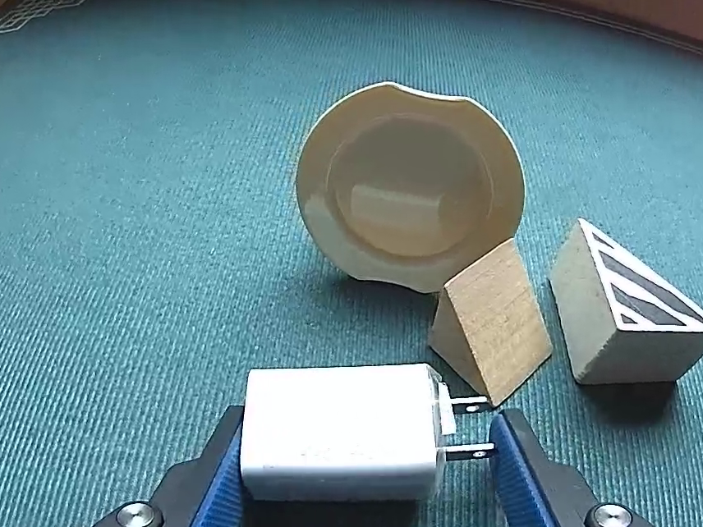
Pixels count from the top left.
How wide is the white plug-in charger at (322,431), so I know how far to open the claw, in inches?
About 1.2 in.
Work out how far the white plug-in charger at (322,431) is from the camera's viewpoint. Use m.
About 0.106 m.
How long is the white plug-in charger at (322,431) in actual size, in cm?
About 4.7 cm.
